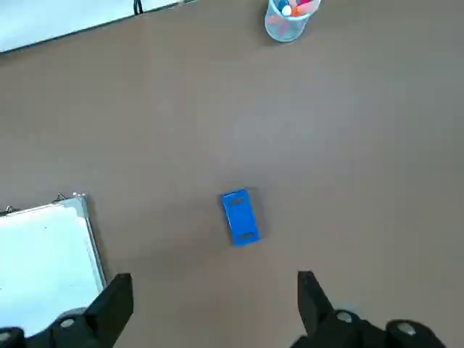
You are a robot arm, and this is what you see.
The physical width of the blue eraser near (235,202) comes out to 53 millimeters.
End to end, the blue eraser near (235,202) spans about 107 millimeters.
